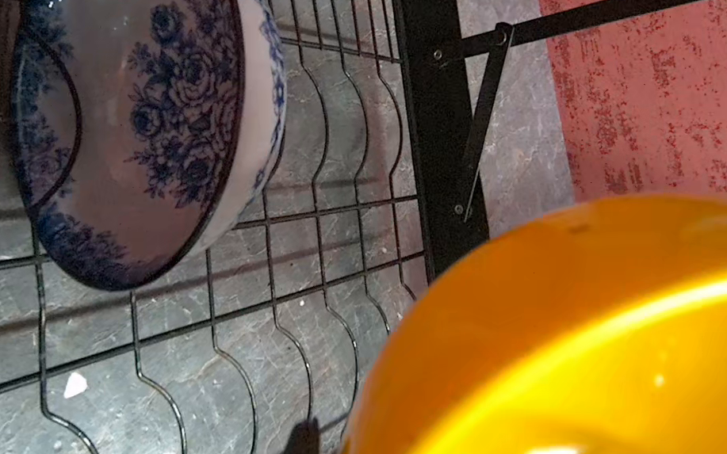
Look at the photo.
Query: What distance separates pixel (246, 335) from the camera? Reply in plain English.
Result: Measured from the camera, pixel (246, 335) is 11.2 in away.
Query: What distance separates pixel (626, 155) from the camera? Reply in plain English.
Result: Measured from the camera, pixel (626, 155) is 27.4 in away.
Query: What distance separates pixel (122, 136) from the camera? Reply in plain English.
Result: Measured from the camera, pixel (122, 136) is 8.0 in away.
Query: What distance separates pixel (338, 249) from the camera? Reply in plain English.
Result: Measured from the camera, pixel (338, 249) is 13.4 in away.
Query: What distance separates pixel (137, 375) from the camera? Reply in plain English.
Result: Measured from the camera, pixel (137, 375) is 9.4 in away.
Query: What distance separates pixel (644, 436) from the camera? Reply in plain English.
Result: Measured from the camera, pixel (644, 436) is 4.8 in away.
